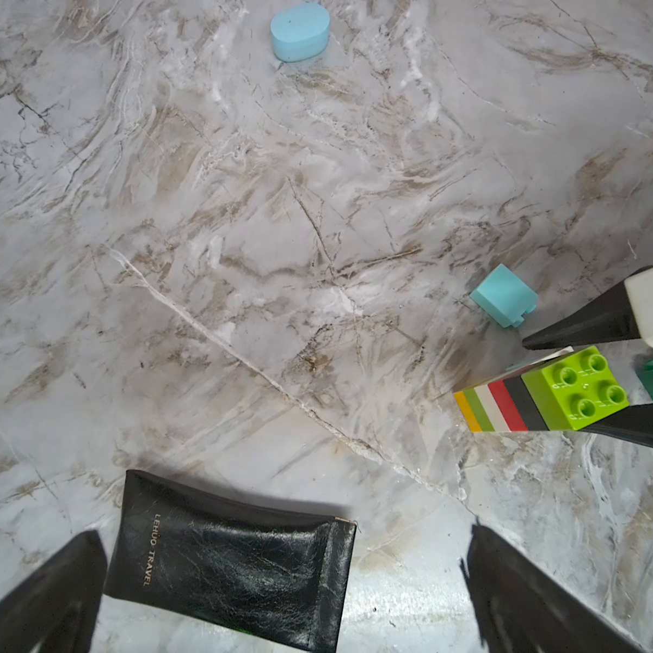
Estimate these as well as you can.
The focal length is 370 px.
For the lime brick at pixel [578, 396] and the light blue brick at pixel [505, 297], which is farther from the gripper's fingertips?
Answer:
the light blue brick
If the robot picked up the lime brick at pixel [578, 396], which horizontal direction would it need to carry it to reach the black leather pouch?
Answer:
left
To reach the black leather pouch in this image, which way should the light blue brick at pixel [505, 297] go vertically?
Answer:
down
